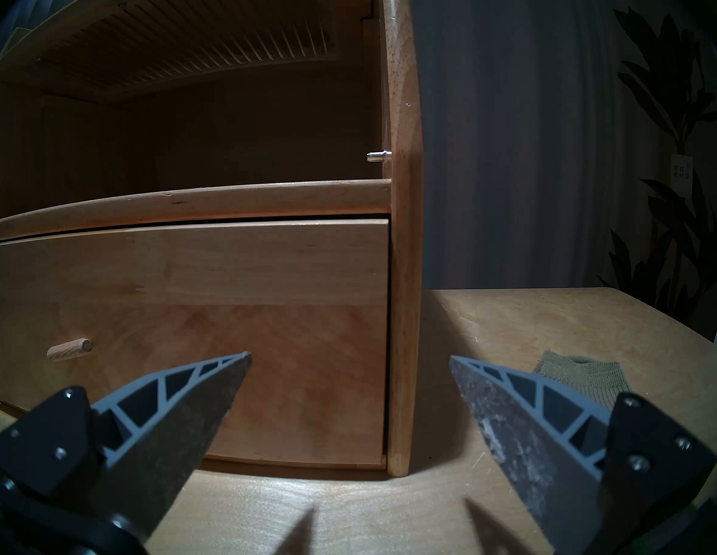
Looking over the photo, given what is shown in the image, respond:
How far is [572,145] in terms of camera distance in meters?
0.81

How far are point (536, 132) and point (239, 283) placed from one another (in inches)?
39.61

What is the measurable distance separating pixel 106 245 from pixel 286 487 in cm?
16.5

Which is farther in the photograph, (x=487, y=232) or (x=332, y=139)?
(x=487, y=232)

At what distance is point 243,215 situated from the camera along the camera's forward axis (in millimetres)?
124

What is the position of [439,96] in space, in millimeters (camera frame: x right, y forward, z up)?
(241, 821, 536)

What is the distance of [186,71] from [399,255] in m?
0.39

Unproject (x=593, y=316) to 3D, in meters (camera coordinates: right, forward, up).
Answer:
(0.307, 0.353, -0.051)

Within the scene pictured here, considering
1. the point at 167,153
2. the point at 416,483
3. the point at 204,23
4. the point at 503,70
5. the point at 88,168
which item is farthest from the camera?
the point at 503,70

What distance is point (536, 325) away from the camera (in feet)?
1.10

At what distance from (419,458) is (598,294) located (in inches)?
16.48

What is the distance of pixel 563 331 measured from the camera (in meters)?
0.32

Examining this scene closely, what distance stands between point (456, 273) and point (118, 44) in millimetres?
999

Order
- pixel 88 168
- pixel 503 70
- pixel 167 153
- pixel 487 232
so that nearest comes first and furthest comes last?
pixel 88 168 < pixel 167 153 < pixel 503 70 < pixel 487 232

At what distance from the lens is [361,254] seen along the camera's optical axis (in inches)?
4.82

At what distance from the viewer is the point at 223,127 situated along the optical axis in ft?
1.40

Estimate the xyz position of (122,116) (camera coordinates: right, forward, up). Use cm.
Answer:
(-34.9, 36.3, 24.0)

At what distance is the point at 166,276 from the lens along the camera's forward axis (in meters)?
0.13

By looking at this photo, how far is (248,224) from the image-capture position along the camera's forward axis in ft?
0.40

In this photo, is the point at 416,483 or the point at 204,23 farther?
the point at 204,23

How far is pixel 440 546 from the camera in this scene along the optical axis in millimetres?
125

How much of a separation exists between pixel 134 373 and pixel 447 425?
205 millimetres

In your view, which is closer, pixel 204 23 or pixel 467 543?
pixel 467 543
